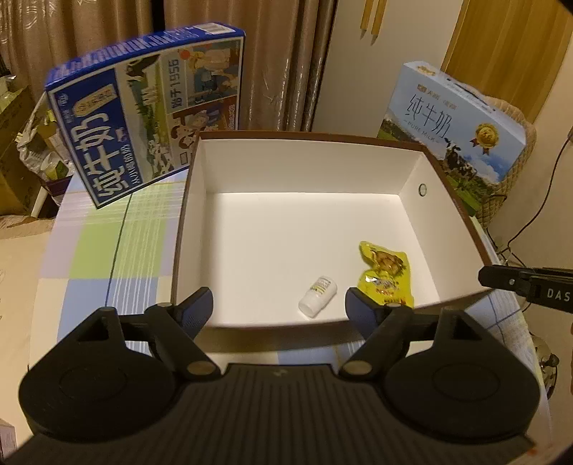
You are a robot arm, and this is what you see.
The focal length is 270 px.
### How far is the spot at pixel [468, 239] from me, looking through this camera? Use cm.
Approximately 28.0 cm.

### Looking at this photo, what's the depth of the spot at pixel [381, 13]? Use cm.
Approximately 58.4 cm.

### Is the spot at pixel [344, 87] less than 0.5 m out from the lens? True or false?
False.

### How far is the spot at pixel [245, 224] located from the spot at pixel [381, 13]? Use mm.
Approximately 778 mm.

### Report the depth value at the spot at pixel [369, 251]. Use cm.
Approximately 35.4 cm.

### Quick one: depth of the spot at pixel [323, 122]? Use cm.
Approximately 127.2 cm.

